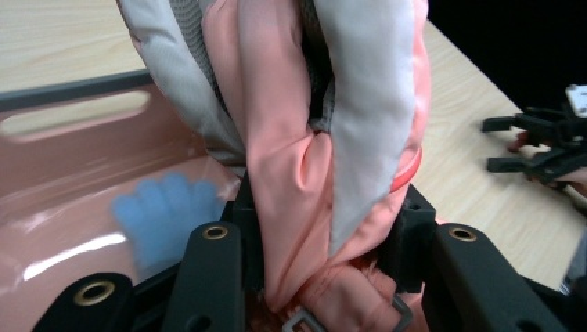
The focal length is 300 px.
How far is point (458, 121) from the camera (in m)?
0.47
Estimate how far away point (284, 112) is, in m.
0.07
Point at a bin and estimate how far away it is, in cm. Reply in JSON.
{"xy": [75, 145], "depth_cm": 20.7}
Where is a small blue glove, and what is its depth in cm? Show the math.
Pixel: (166, 213)
Endpoints: (128, 238), (215, 191)
Size in the image = √((215 − 128)² + (238 − 191)²) = 99 px
Real size ≈ 7.6 cm
Distance = focal length × real size / size in the image = 300 × 7.6 / 99 = 23.0 cm
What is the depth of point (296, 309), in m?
0.08
